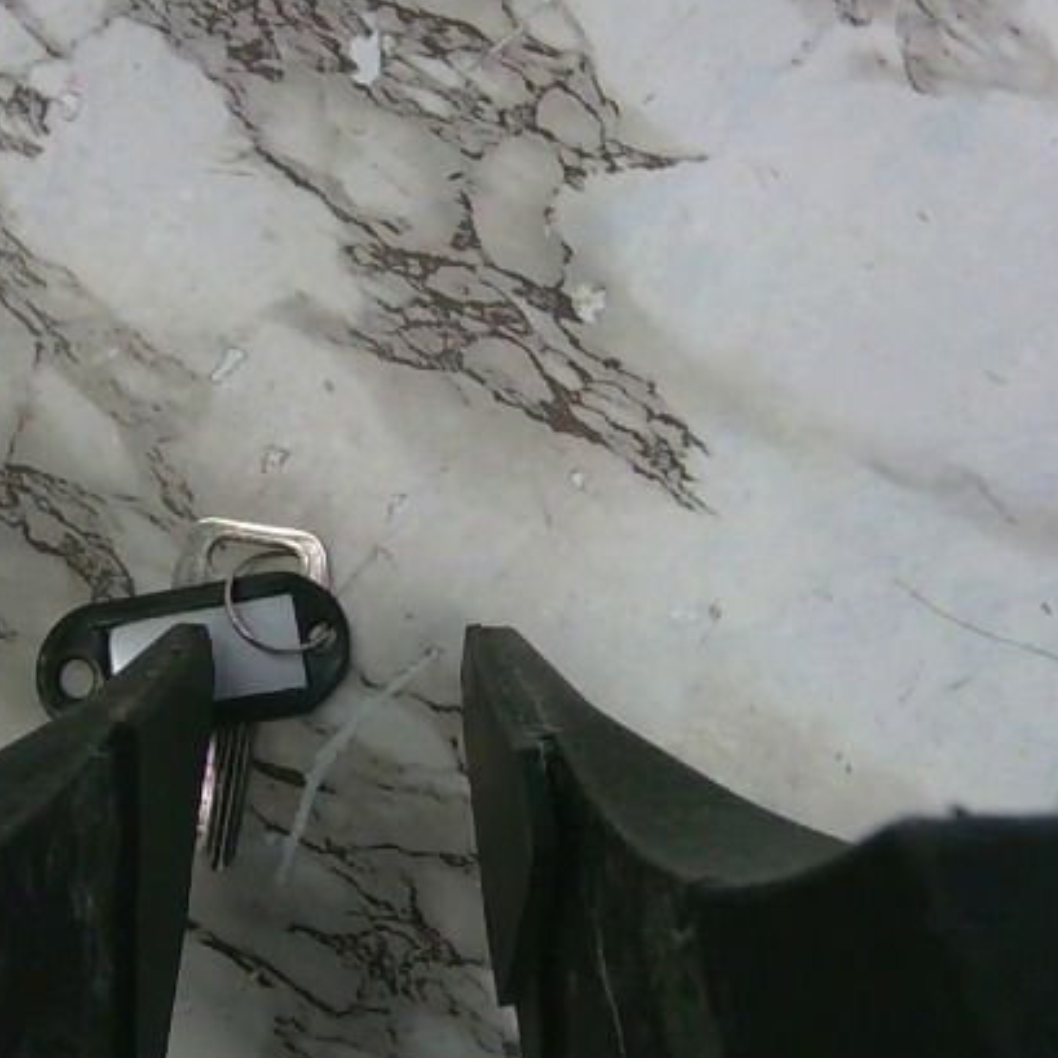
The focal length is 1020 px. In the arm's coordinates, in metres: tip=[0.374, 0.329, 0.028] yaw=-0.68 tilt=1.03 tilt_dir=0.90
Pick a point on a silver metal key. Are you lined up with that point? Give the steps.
Silver metal key: pixel (262, 536)
Spot straight below the gripper: (337, 645)
Gap right in the picture ≈ -0.012 m
Gap up in the picture ≈ 0.017 m
Picture right, in the arm's axes = (cos(yaw), sin(yaw)) = (cos(-0.68), sin(-0.68)) = (0.778, -0.629)
Picture up, in the arm's axes = (-sin(yaw), cos(yaw)) = (0.629, 0.778)
Move = gap right × picture right + gap up × picture up = -0.012 × (0.778, -0.629) + 0.017 × (0.629, 0.778) = (0.001, 0.021) m
New position = tip + move = (0.374, 0.329) + (0.001, 0.021) = (0.375, 0.350) m
Distance to move = √(0.001² + 0.021²) = 0.021 m
Lined up (within 0.02 m)? 0.021 ≥ 0.02, so no
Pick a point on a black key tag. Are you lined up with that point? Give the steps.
Black key tag: pixel (254, 650)
Spot straight below the gripper: (337, 645)
Gap right in the picture ≈ -0.013 m
Gap up in the picture ≈ 0.000 m
Picture right, in the arm's axes = (cos(yaw), sin(yaw)) = (cos(-0.68), sin(-0.68)) = (0.778, -0.629)
Picture up, in the arm's axes = (-sin(yaw), cos(yaw)) = (0.629, 0.778)
Move = gap right × picture right + gap up × picture up = -0.013 × (0.778, -0.629) + 0.000 × (0.629, 0.778) = (-0.010, 0.008) m
New position = tip + move = (0.374, 0.329) + (-0.010, 0.008) = (0.364, 0.337) m
Distance to move = √((-0.010)² + 0.008²) = 0.013 m
Lined up (within 0.02 m)? 0.013 < 0.02, so yes
